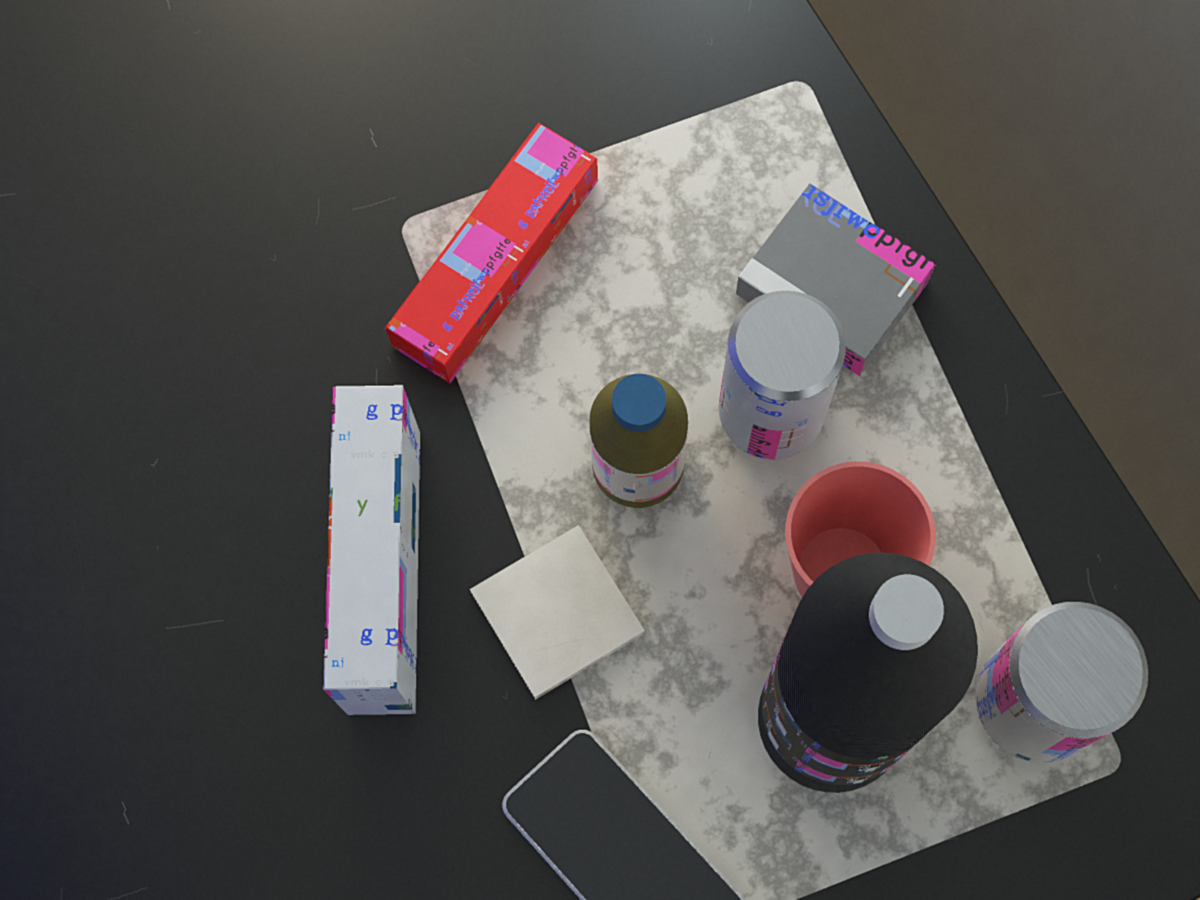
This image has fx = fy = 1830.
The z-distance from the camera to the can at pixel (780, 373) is 101.7cm.
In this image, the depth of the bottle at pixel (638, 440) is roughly 102.5cm.
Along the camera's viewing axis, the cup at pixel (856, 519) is 109.7cm out.
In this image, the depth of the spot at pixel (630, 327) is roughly 115.7cm.
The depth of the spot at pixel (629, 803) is 106.2cm.
